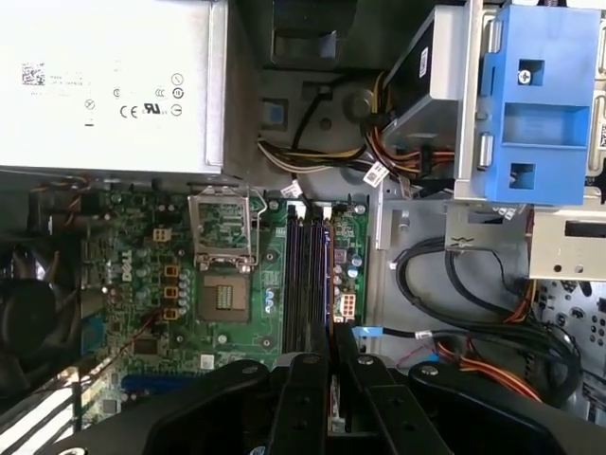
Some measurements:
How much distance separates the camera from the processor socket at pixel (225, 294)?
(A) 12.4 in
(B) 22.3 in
(A) 12.4 in
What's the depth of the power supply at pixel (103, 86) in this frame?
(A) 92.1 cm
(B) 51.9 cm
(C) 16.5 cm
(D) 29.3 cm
(C) 16.5 cm
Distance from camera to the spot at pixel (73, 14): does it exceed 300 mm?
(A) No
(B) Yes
(A) No
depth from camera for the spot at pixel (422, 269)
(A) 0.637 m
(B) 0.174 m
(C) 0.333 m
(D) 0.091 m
(C) 0.333 m
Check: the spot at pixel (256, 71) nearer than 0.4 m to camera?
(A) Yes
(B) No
(A) Yes
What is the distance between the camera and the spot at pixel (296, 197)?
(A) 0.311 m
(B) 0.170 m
(A) 0.311 m
